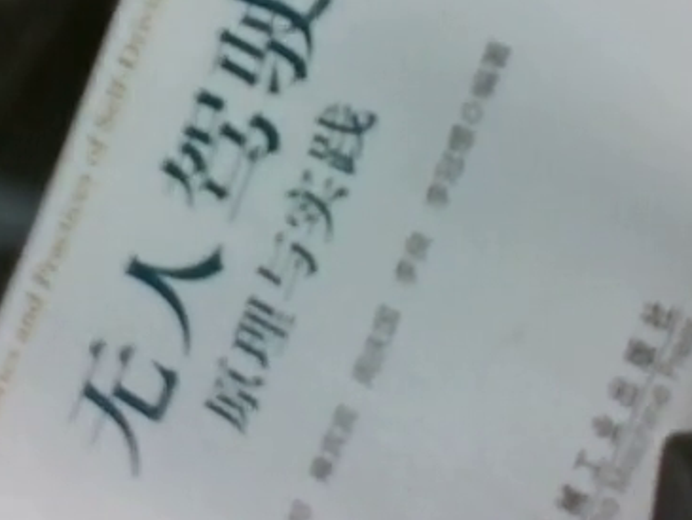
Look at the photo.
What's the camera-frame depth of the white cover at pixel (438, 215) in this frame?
Roughly 145 mm

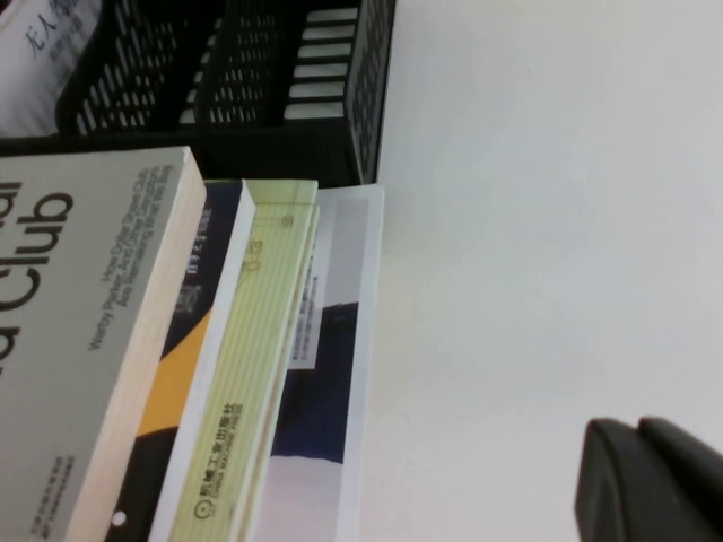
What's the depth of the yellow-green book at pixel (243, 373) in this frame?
Roughly 271 mm

